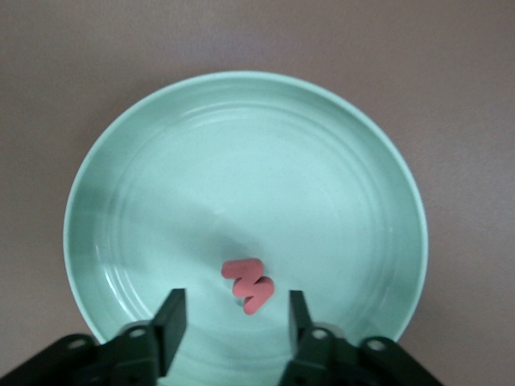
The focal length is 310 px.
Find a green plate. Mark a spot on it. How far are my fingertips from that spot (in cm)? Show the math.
Where the fingertips would meet: pixel (238, 307), depth ≈ 16.4 cm
Green plate: pixel (241, 137), depth ≈ 17.5 cm
Forward = object depth − fingertip depth = 17.5 − 16.4 = 1.1 cm
Right of the fingertips ≈ 0.1 cm
Down from the fingertips ≈ -9.2 cm
Total distance = √(forward² + right² + down²) = √(1.1² + 0.1² + (-9.2)²) = 9.3 cm
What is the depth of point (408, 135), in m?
0.180
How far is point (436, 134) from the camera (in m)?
0.180
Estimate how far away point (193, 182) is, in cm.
18.1
